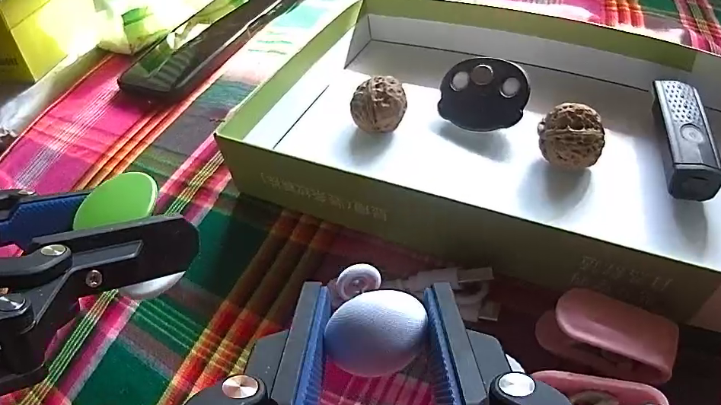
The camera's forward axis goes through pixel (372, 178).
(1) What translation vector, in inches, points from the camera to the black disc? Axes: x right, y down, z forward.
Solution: 2.1, -1.6, 8.6
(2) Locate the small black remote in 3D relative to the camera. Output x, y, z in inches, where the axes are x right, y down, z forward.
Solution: 5.5, -0.7, 6.9
